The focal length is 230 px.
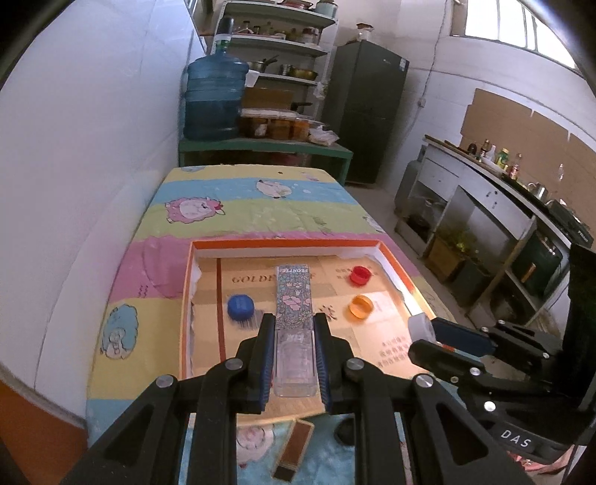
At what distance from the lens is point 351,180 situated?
2.162m

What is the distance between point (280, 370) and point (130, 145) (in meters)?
0.435

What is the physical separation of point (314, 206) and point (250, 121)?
67.5cm

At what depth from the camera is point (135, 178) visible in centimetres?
34.3

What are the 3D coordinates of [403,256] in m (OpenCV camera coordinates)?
(0.211, -0.009, 0.411)

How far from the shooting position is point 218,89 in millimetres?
706

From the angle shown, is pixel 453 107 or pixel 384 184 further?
pixel 384 184

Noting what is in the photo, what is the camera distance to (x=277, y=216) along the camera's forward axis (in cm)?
43.1

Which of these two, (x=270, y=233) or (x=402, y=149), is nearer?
(x=270, y=233)

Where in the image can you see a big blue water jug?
(216, 101)

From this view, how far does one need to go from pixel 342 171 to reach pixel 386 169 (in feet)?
4.613

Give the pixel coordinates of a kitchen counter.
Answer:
(495, 178)

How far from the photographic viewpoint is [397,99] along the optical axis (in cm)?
162.9

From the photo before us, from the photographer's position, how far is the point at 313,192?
55.2 centimetres

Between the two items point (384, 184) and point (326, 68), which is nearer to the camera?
point (326, 68)

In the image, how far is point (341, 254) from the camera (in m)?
0.362

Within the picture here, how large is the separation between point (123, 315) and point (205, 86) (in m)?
0.910

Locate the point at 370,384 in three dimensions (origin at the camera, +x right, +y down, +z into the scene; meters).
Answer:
(0.026, 0.042, 0.067)

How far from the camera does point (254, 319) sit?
0.241m

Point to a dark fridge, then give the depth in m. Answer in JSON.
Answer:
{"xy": [366, 112], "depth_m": 1.688}
